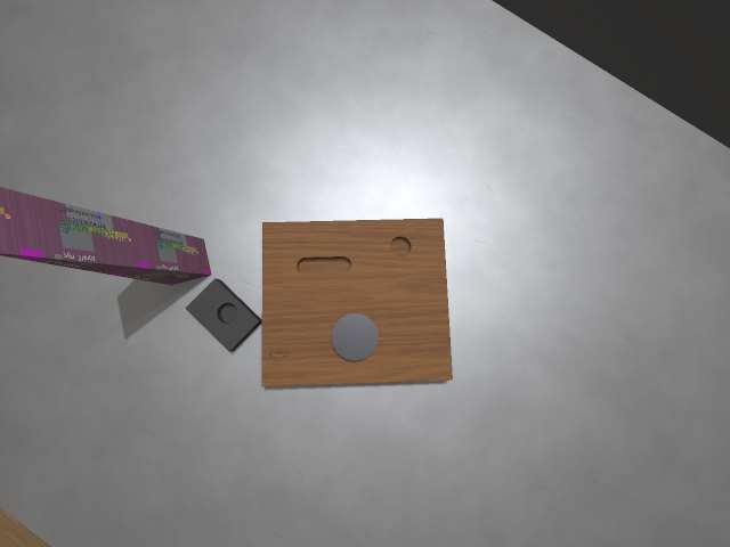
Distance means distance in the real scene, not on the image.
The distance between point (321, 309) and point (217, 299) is 10.9 centimeters.
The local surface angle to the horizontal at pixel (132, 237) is 78°.
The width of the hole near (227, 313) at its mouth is 2.1 centimeters.
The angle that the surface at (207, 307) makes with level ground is 0°.
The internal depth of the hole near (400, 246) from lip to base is 0.8 centimeters.
